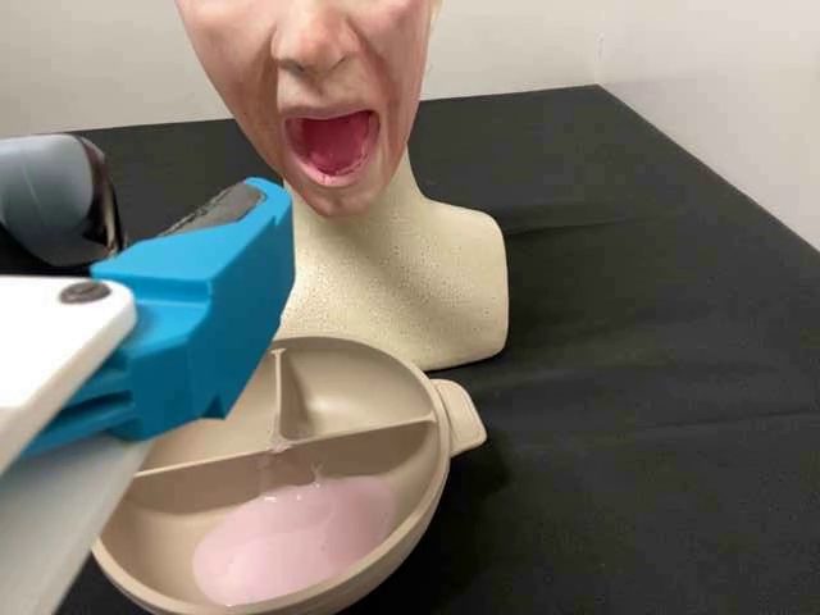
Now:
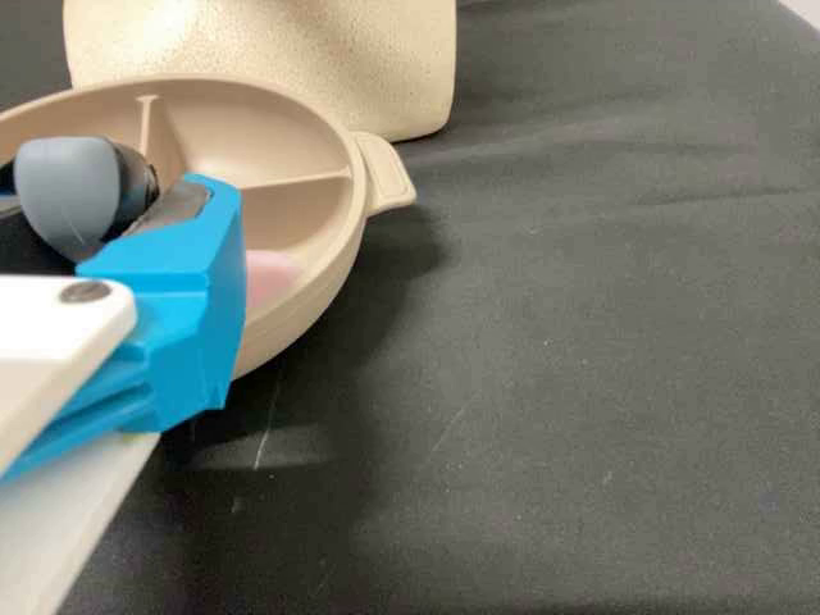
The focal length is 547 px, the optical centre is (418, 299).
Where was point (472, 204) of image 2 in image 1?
[530, 425]
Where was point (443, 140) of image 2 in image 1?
[500, 363]
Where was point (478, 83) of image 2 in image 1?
[528, 308]
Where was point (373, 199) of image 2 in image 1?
[454, 442]
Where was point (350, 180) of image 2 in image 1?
[434, 424]
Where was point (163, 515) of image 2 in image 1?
out of view
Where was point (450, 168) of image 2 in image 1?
[510, 390]
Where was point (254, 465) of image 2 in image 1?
out of view
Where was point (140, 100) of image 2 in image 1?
[272, 354]
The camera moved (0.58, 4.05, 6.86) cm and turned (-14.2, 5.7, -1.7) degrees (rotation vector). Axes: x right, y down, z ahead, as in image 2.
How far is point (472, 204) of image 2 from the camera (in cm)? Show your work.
In image 1: (530, 425)
Lens distortion: small
With the camera's turn undone = (530, 425) rotated by (14.2, -5.7, 1.7) degrees = (470, 289)
Parallax in y = 289 - 204 = 85 px
Pixels from centre = 289 - 299 = -10 px
Depth = (focal length * move down - pixels from centre * move ahead) / parallax = (547 * 4.05 - (-10) * 6.86) / 85 = (2215.35 - (-68.6)) / 85 = 2283.95 / 85 = 26.9 cm
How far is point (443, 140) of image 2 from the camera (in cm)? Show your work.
In image 1: (500, 363)
Lens distortion: small
With the camera's turn undone = (500, 363) rotated by (14.2, -5.7, 1.7) degrees = (445, 228)
Parallax in y = 228 - 140 = 88 px
Pixels from centre = 228 - 299 = -71 px
Depth = (focal length * move down - pixels from centre * move ahead) / parallax = (547 * 4.05 - (-71) * 6.86) / 88 = (2215.35 - (-487.06)) / 88 = 2702.41 / 88 = 30.7 cm
